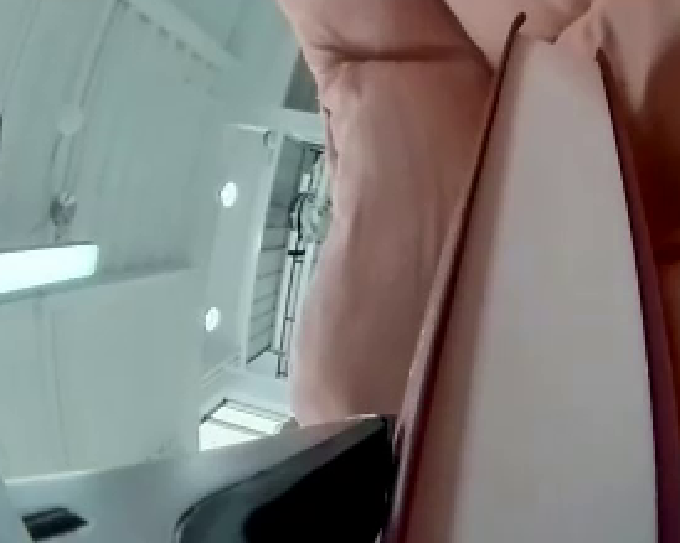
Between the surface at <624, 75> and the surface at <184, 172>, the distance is 3.73 meters.
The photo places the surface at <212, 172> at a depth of 3.58 meters.
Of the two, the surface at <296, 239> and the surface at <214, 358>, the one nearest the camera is the surface at <296, 239>.
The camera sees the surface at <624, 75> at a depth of 0.13 meters.
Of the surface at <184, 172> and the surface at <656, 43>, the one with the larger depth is the surface at <184, 172>.
